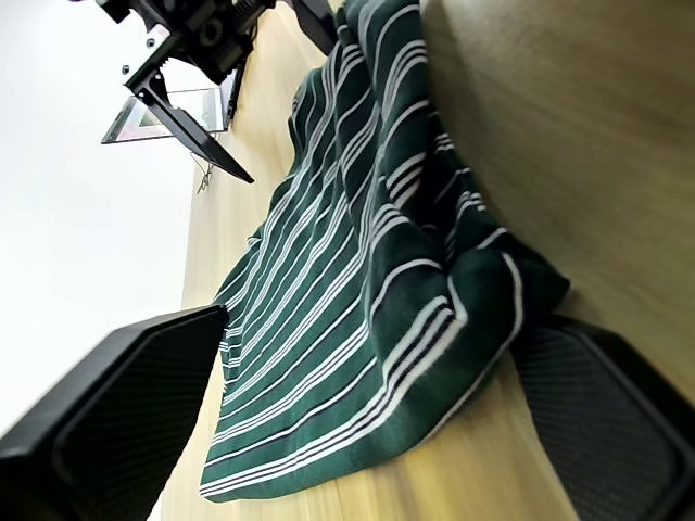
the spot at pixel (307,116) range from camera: 20 centimeters
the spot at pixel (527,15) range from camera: 11 centimeters
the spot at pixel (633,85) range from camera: 8 centimeters
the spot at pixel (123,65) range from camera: 21 centimeters
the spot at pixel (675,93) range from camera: 7 centimeters
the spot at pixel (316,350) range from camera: 18 centimeters
